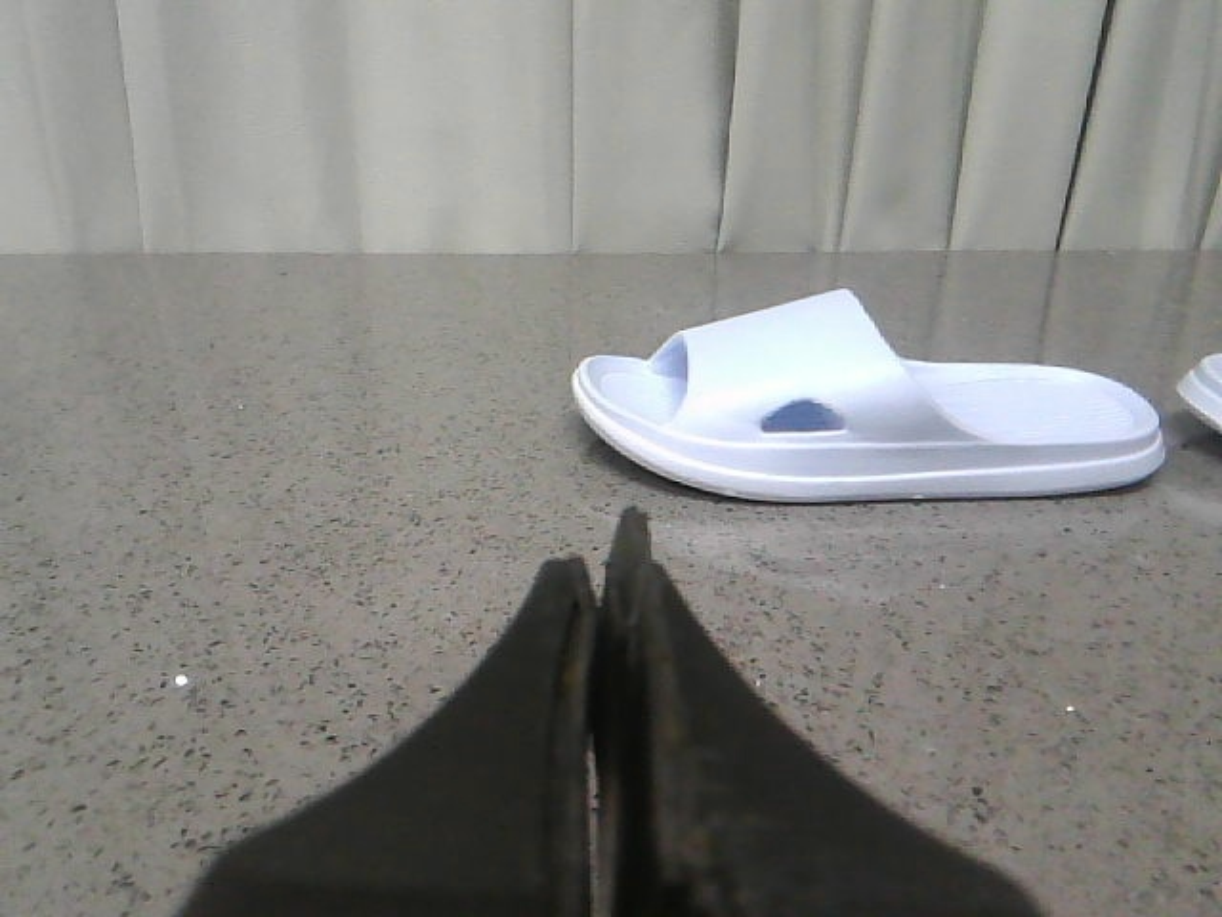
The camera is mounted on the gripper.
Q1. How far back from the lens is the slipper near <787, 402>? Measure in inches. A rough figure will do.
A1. 14 inches.

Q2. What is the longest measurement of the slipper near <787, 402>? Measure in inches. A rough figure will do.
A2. 9 inches.

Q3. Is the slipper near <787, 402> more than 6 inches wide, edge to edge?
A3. Nope.

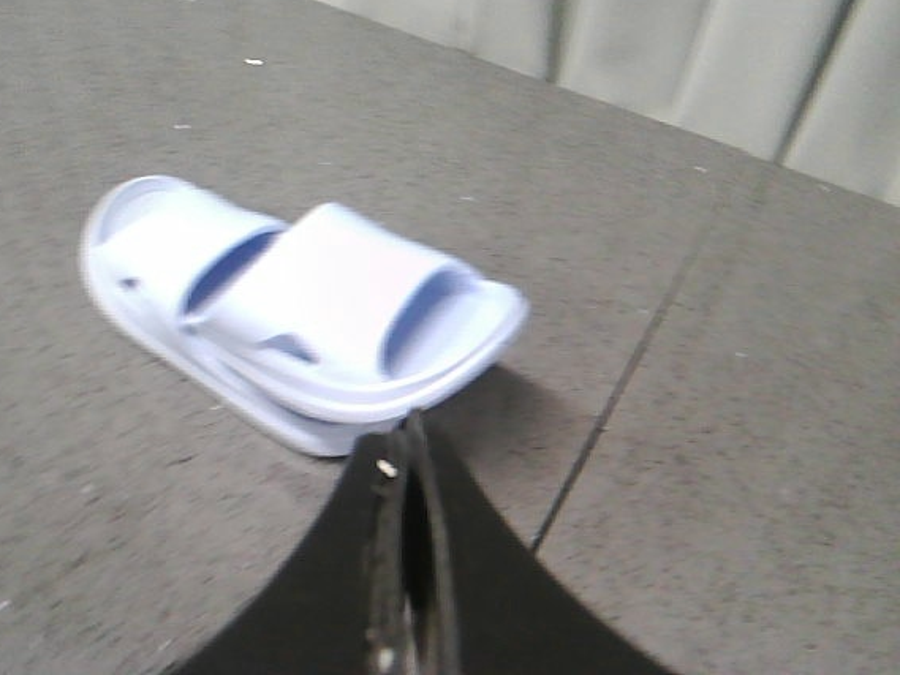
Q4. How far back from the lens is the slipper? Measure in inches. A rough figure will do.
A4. 14 inches.

